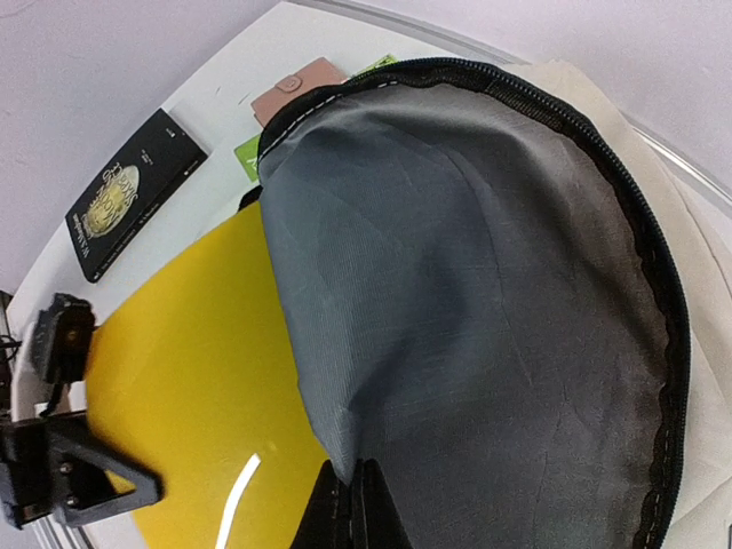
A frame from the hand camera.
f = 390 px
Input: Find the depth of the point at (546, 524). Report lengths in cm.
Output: 15.2 centimeters
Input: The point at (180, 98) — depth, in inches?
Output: 20.0 inches
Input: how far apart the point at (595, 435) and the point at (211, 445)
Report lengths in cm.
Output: 20.3 centimeters
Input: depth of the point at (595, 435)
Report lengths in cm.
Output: 17.2 centimeters
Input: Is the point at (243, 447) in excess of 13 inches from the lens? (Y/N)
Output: N
